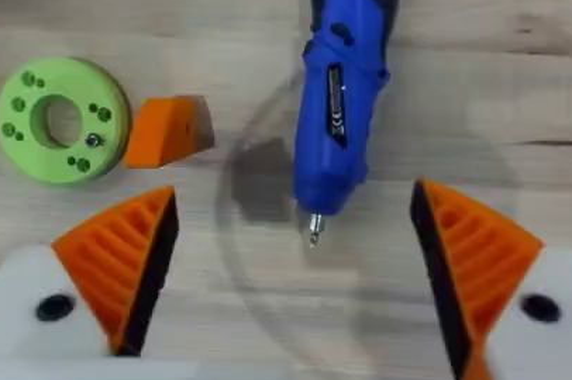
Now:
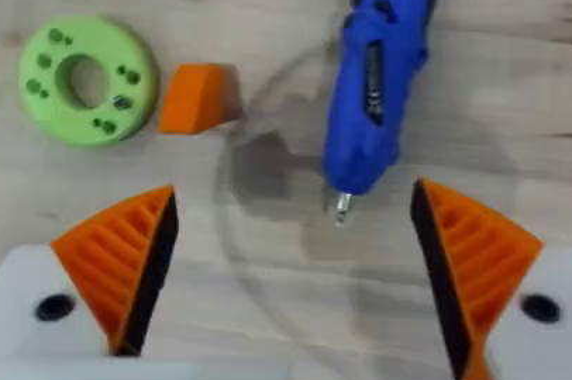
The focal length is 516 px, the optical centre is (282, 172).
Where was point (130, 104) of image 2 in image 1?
[102, 141]
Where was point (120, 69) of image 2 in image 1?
[91, 108]
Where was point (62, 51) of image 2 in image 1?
[35, 93]
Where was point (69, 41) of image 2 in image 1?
[42, 83]
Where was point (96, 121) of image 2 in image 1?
[71, 160]
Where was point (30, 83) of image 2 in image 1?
[5, 126]
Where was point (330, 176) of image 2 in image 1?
[301, 198]
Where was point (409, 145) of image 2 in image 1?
[377, 162]
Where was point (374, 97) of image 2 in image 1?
[336, 119]
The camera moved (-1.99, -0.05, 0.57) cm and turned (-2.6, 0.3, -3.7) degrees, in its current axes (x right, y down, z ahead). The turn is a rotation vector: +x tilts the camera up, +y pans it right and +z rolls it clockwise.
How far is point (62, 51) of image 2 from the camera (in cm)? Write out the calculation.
Same point in image 1: (35, 93)
Lens distortion: small
Without the rotation = (35, 93) rotated by (2.6, -0.3, 3.7) degrees = (36, 53)
Shift in x = 36 - 62 = -26 px
Pixels from centre = 36 - 282 = -246 px
Depth = (focal length × move right - pixels from centre × move ahead) / shift = (516 × (-1.99) - (-246) × 0.57) / (-26) = (-1026.84 - (-140.22)) / (-26) = -886.62 / (-26) = 34.1 cm
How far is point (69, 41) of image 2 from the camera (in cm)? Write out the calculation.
Same point in image 1: (42, 83)
Lens distortion: small
Without the rotation = (42, 83) rotated by (2.6, -0.3, 3.7) degrees = (43, 43)
Shift in x = 43 - 69 = -26 px
Pixels from centre = 43 - 282 = -239 px
Depth = (focal length × move right - pixels from centre × move ahead) / shift = (516 × (-1.99) - (-239) × 0.57) / (-26) = (-1026.84 - (-136.23)) / (-26) = -890.61 / (-26) = 34.3 cm
